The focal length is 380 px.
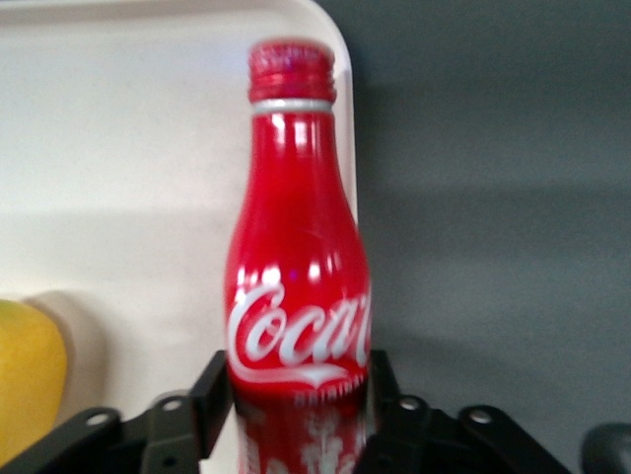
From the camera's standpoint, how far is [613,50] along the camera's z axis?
15.5 cm

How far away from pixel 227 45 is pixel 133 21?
0.132ft

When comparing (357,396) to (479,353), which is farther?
(479,353)

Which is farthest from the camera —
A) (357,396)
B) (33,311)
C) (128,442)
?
(33,311)

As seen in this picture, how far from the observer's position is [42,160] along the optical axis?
0.552 ft

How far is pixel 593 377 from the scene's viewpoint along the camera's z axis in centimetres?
17.5

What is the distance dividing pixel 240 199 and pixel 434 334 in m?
0.107

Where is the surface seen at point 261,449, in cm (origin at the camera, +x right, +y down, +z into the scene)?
(-1.8, 6.5, 11.6)

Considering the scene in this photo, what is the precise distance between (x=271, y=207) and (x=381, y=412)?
0.067 m

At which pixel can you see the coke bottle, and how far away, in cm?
(297,267), 10.4 cm

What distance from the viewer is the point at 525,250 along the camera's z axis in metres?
0.168

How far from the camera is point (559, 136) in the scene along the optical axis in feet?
0.526

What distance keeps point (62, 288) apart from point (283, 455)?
0.438 feet

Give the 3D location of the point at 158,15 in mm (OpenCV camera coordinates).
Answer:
(-67, -92, 156)

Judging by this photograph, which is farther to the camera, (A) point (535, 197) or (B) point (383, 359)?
(A) point (535, 197)

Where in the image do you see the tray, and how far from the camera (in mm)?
(117, 149), 167 mm

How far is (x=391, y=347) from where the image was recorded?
176mm

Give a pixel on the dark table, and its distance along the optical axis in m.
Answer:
[494,198], 0.165 m

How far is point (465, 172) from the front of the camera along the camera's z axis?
0.537 ft

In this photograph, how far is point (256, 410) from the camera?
0.371 ft
